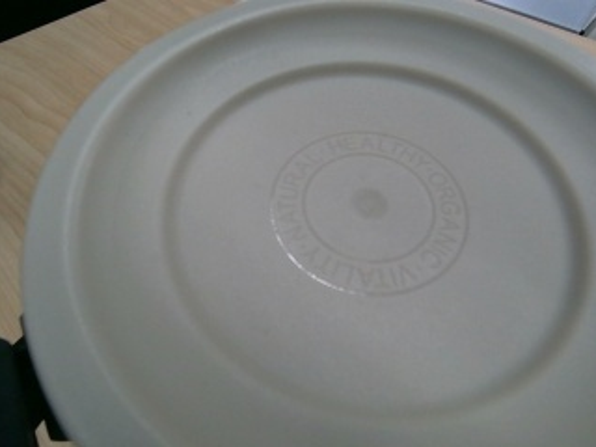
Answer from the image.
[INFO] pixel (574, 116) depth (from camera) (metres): 0.12
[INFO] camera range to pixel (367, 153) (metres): 0.12
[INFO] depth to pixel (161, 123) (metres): 0.11
